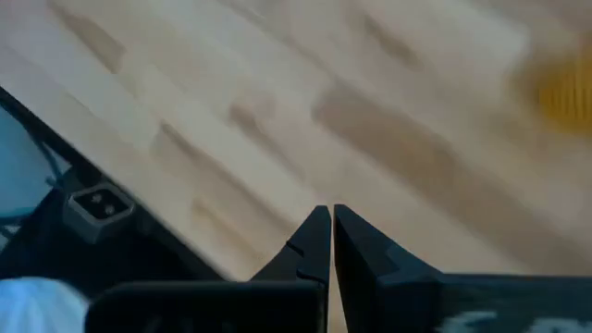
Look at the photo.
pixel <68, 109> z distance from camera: 32.9cm
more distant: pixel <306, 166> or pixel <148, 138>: pixel <148, 138>
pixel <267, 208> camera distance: 28.3cm
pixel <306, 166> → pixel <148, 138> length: 16.9cm
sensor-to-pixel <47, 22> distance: 31.4cm
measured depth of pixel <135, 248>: 32.7cm
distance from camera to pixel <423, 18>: 21.7cm
